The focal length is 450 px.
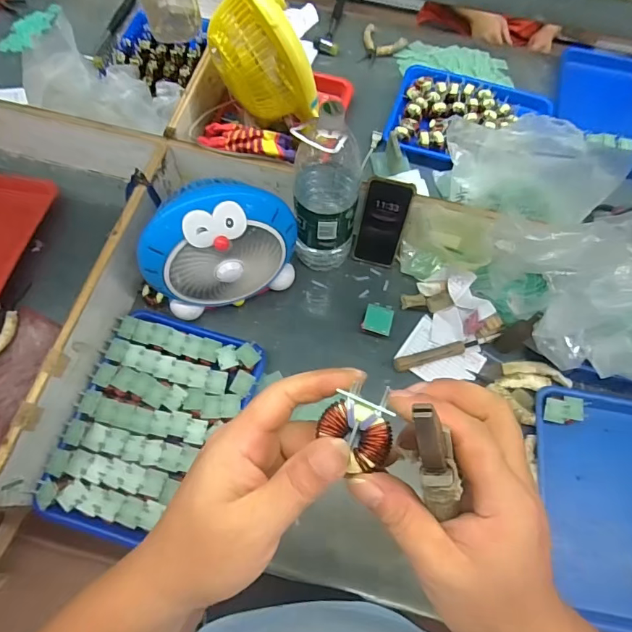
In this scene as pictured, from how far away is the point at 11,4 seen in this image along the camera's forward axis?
115.2 cm

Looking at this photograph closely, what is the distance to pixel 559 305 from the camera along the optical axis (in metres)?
0.62

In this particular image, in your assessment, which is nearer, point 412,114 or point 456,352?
point 456,352

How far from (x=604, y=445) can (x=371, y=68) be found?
931 mm

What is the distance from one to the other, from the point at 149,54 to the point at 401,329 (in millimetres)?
810

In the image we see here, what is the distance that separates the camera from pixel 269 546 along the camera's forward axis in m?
0.23

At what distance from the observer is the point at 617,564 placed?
2.176 ft

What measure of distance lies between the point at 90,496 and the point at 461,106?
101.1 centimetres

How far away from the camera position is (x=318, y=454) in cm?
23.5

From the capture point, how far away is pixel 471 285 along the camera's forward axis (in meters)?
0.79

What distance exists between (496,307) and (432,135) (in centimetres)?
40.7

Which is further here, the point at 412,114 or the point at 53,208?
the point at 412,114

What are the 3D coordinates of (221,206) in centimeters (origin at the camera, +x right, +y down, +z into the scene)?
(-12.6, -14.6, 60.0)

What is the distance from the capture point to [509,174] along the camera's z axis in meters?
0.76

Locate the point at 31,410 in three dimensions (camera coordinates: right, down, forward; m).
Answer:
(-0.383, 0.127, 0.610)

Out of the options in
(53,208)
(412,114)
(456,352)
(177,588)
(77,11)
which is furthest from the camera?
(77,11)

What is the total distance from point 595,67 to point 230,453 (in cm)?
127.7

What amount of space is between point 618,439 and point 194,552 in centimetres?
75.4

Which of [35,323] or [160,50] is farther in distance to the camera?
[160,50]

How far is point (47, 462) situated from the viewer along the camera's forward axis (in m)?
0.67

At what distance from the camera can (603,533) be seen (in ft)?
2.23

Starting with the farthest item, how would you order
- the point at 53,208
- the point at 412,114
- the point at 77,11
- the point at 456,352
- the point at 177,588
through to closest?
the point at 77,11 → the point at 412,114 → the point at 53,208 → the point at 456,352 → the point at 177,588

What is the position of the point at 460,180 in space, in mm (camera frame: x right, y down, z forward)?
(254, -239, 789)
